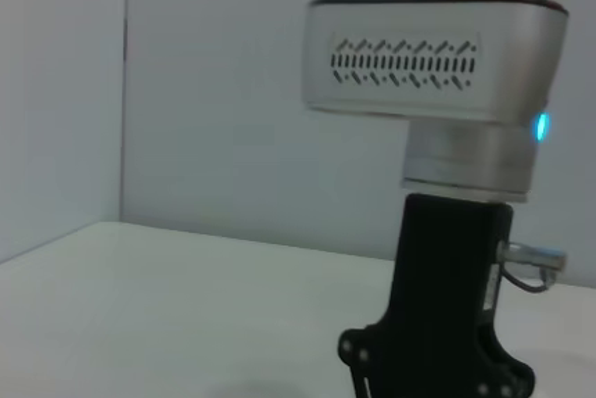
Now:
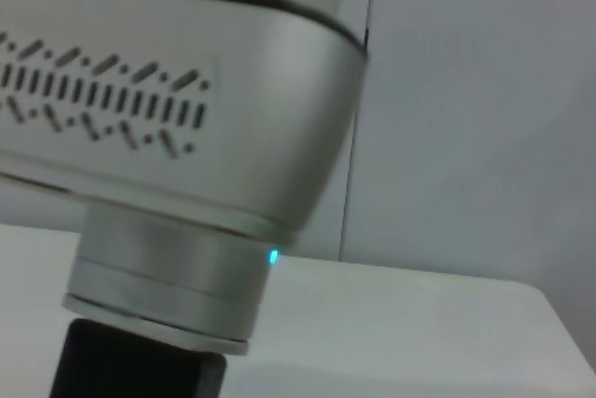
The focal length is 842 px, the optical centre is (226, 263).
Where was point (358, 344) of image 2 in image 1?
hidden
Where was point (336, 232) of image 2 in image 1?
hidden
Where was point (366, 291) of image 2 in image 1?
hidden
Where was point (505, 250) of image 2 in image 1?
out of view
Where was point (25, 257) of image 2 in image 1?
[159, 257]
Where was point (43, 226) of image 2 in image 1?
[175, 230]
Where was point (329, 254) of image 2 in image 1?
hidden
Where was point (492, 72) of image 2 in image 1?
out of view
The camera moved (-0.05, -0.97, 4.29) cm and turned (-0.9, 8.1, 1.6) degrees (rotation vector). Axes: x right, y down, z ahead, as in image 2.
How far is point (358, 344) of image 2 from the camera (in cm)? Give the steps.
Match in image 1: hidden, so can't triangulate
Depth by eye ≈ 63.8 cm
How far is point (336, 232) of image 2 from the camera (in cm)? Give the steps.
Match in image 1: hidden, so can't triangulate
Depth by eye ≈ 86.1 cm
